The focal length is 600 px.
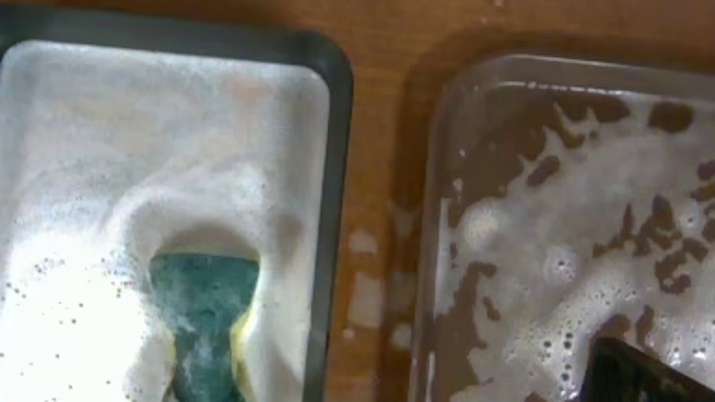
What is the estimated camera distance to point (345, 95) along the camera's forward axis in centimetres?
27.7

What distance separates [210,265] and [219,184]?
50 millimetres

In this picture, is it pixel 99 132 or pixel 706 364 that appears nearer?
pixel 99 132

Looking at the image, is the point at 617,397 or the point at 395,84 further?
the point at 395,84

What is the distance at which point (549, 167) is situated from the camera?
0.320 meters

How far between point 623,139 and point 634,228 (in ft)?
0.150

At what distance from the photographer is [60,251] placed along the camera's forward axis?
288 millimetres

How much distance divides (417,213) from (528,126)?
0.073m

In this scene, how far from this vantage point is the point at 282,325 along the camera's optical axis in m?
0.298

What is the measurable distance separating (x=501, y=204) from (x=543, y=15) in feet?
0.346

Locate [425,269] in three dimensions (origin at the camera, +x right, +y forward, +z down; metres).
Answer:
(0.033, 0.311, 0.034)

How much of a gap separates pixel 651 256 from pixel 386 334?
5.51 inches

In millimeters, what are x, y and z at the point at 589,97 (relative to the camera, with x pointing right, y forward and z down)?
(120, 324, -55)

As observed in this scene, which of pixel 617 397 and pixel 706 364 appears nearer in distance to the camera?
pixel 617 397

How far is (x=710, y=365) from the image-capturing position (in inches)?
12.71

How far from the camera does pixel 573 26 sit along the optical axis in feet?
1.082

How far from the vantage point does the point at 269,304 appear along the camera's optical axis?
29.8 cm

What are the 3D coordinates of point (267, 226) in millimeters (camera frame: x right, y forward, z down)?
(-46, 300, 13)

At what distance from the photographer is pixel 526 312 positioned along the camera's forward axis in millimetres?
314

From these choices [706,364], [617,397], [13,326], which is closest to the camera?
[617,397]

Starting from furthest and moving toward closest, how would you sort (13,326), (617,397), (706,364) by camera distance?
(706,364), (13,326), (617,397)

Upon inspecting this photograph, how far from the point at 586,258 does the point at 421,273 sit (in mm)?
84

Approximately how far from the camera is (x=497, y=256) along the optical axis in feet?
1.031
